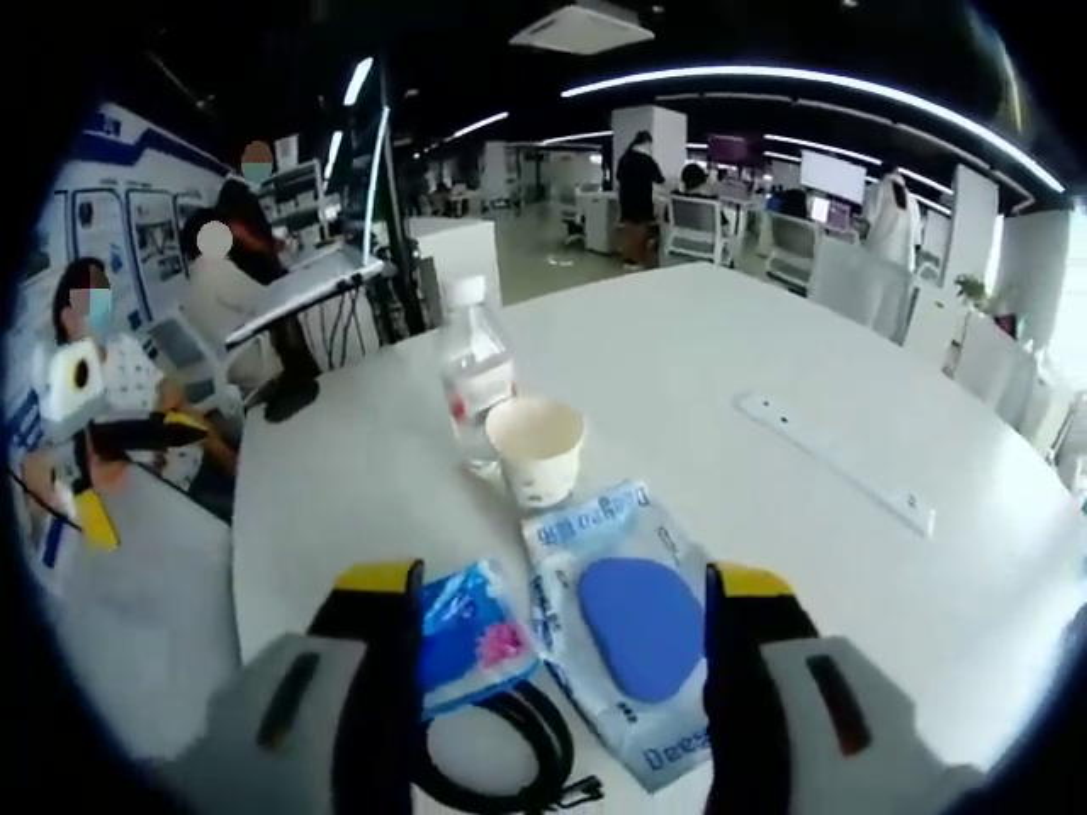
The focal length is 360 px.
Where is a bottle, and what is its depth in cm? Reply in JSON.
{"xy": [478, 364], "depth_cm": 24.8}
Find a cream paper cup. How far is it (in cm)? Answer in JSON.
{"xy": [537, 433], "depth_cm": 25.0}
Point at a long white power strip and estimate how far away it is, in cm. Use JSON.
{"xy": [760, 408], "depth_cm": 38.3}
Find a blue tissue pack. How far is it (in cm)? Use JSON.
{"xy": [617, 595], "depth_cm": 21.2}
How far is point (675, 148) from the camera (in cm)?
403.7
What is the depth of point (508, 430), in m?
0.254
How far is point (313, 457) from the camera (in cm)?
34.0
